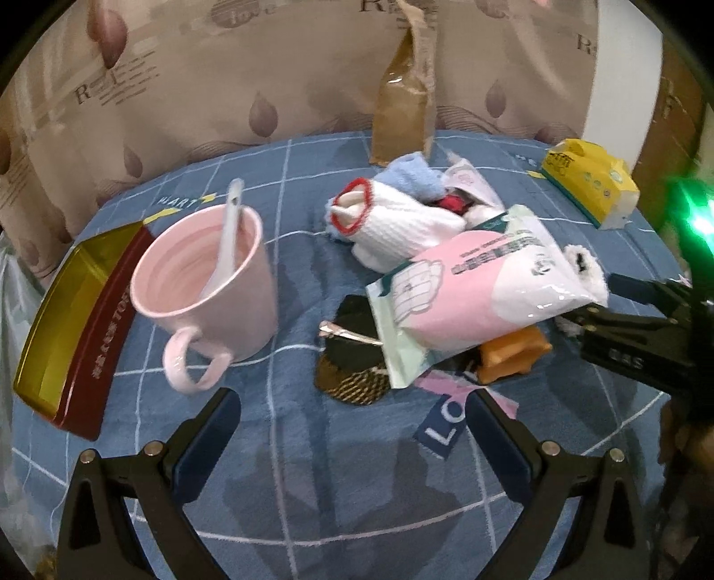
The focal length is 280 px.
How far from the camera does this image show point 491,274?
130 millimetres

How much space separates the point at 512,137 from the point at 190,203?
24.42 inches

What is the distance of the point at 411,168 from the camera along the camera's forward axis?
0.641ft

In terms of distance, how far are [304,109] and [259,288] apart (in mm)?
410

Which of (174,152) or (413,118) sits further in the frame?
(174,152)

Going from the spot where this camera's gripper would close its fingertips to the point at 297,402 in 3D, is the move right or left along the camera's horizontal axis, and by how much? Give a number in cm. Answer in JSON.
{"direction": "left", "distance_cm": 3.3}

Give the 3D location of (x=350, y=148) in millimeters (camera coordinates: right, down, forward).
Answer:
(-3, -247, 377)

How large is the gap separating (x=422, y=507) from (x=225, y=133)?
0.570m

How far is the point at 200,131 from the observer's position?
36.3 centimetres

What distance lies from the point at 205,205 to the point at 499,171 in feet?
1.396

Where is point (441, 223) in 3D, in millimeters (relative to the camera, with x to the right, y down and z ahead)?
(60, -57, 174)

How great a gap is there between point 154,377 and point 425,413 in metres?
0.209

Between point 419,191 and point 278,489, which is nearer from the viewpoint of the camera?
point 278,489

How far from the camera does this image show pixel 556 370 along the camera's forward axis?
0.162 meters

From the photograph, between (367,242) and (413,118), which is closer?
(367,242)

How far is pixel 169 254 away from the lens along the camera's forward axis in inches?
6.57

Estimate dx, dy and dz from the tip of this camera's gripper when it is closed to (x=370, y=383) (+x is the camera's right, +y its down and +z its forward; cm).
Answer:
(1.1, 1.2, 3.0)

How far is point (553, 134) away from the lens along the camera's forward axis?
1.328 feet

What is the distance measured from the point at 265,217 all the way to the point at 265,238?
1.49 inches

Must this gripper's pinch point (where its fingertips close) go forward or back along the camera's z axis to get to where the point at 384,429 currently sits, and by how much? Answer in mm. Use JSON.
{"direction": "forward", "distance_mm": 22}

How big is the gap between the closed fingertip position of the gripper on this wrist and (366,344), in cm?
4.0

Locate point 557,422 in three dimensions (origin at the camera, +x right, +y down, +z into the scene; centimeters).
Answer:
(14.3, 8.1, 13.9)

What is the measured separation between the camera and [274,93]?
1.141ft

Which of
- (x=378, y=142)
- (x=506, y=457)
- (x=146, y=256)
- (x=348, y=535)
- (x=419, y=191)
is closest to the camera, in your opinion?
(x=506, y=457)

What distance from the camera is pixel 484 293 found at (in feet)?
0.419

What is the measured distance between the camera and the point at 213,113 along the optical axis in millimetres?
345

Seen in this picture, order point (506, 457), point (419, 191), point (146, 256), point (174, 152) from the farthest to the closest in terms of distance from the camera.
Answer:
point (174, 152)
point (419, 191)
point (146, 256)
point (506, 457)
